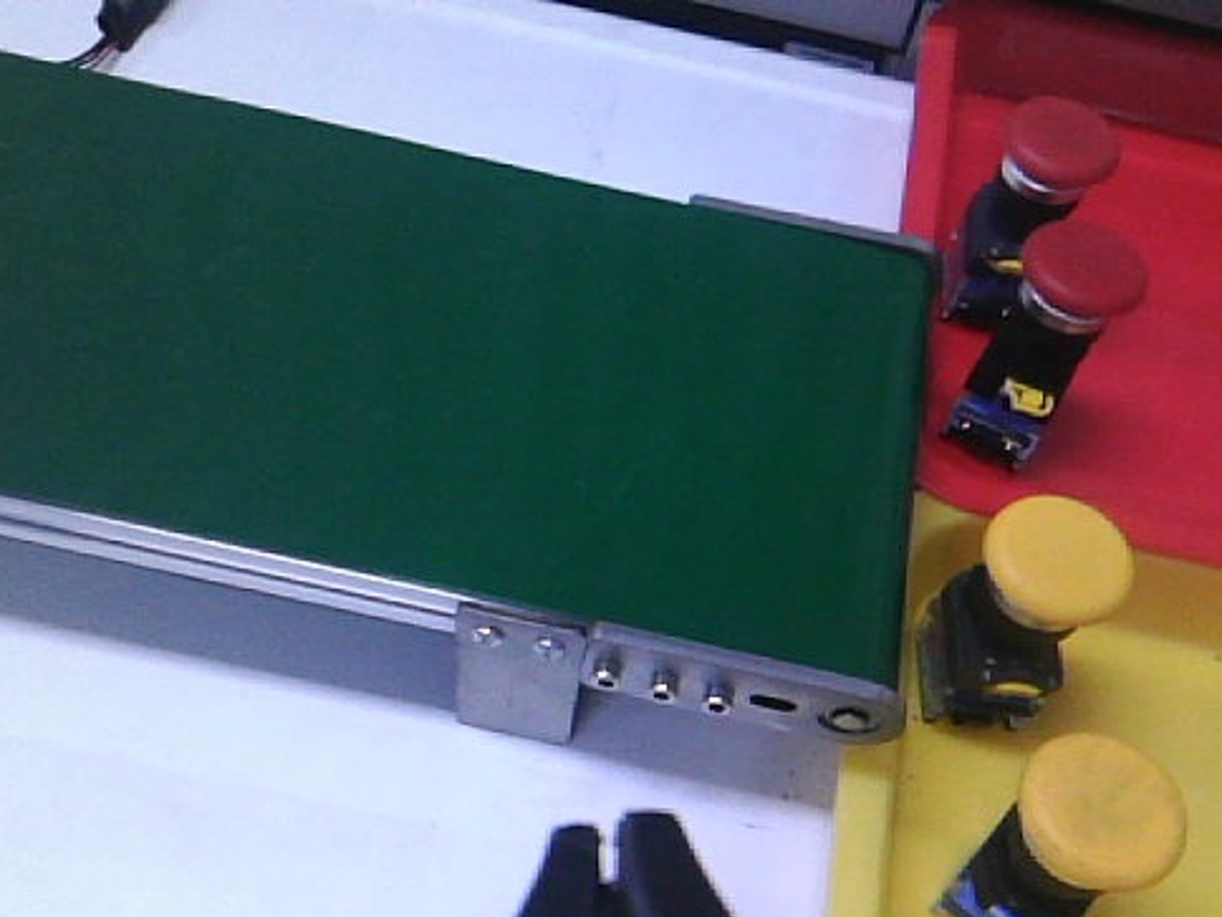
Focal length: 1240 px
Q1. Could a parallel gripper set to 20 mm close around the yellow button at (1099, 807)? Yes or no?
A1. no

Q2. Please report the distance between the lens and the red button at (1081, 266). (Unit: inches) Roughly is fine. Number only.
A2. 15

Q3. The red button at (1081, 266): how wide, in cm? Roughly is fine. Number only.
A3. 4

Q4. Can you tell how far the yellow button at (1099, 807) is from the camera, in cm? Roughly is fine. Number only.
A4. 29

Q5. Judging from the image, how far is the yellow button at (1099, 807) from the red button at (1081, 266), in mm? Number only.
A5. 169

